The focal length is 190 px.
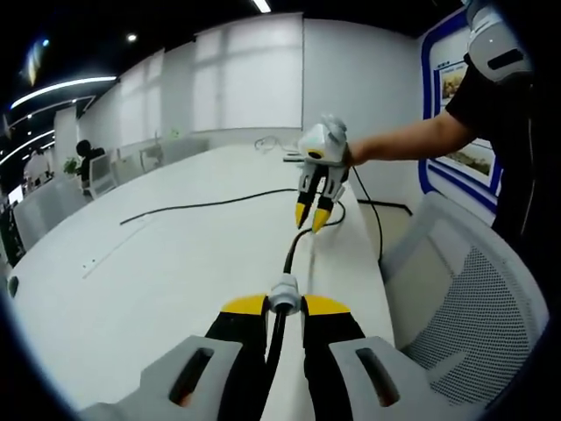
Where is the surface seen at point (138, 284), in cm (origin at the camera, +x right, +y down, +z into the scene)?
(-25.5, 12.6, 23.1)

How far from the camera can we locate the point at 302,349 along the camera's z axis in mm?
174

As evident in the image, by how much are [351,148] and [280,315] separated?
12.94 inches

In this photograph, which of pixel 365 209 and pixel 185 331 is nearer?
pixel 185 331

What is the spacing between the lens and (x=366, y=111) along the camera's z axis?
72.37 inches

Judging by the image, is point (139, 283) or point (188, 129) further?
point (188, 129)

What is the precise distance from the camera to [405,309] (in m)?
0.211

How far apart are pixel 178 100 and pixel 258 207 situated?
288.9 cm

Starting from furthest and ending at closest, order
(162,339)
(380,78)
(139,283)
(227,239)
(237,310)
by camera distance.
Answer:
(380,78)
(227,239)
(139,283)
(162,339)
(237,310)

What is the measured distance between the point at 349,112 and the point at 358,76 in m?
0.510

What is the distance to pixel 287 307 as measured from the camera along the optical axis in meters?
0.101

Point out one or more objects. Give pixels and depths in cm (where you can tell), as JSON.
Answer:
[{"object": "mesh chair", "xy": [473, 316]}, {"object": "gland", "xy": [283, 293], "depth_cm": 10.6}]

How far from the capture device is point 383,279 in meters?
0.298

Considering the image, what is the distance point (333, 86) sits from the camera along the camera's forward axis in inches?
70.68

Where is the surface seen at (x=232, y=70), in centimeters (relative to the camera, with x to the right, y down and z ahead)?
(-70.2, -192.5, 191.7)

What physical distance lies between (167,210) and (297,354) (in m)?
0.521

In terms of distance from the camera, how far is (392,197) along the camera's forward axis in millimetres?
2222

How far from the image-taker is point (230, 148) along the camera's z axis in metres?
1.684
